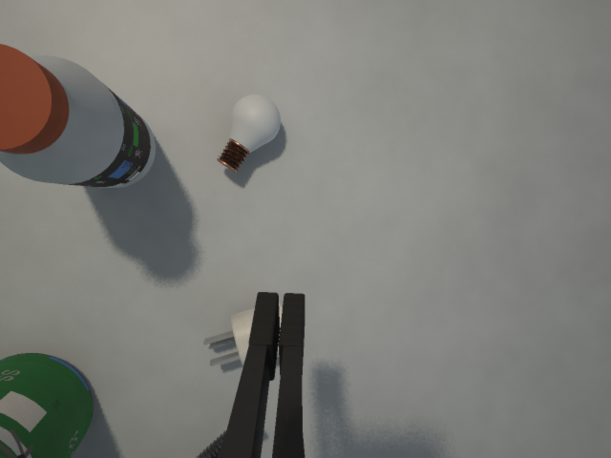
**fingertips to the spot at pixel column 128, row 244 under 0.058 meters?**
no

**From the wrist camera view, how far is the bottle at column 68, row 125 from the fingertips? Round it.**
roughly 9 centimeters

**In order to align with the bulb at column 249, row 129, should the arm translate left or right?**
left

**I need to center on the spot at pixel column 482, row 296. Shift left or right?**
right

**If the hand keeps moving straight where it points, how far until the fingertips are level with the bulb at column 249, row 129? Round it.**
roughly 12 centimeters

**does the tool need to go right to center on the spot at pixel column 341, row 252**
yes

